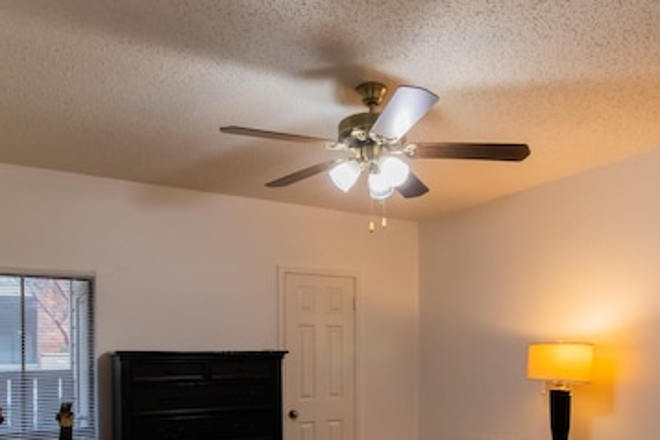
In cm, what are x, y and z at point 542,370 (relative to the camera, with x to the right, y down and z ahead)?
(124, 88, 361)

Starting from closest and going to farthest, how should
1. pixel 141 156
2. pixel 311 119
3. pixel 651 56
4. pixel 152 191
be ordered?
1. pixel 651 56
2. pixel 311 119
3. pixel 141 156
4. pixel 152 191

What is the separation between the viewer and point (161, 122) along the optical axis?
10.4ft

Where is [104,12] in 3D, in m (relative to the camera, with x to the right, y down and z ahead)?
(-0.72, -0.66, 2.10)

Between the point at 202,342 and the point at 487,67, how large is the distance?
2.90m

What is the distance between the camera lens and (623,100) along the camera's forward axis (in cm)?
281

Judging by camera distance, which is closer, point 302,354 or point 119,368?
point 119,368

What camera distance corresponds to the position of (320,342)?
4954mm

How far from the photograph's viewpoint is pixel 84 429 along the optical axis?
13.4 feet

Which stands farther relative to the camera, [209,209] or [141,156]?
[209,209]

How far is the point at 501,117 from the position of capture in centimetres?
303

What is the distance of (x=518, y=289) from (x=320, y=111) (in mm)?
2190

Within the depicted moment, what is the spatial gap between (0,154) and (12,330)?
3.55 ft

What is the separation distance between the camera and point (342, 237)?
5.17 meters

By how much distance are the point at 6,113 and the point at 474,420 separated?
361 centimetres

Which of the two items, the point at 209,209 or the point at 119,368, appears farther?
the point at 209,209

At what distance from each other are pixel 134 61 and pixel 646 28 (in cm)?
185

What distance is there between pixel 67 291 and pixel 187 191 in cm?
104

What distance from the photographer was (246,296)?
4698 millimetres

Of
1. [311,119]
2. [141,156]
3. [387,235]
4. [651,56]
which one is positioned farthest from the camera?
[387,235]

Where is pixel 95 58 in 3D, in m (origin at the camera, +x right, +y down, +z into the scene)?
(-0.87, -0.60, 2.43)

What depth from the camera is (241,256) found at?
472cm

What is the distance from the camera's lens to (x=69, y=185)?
4.19 m
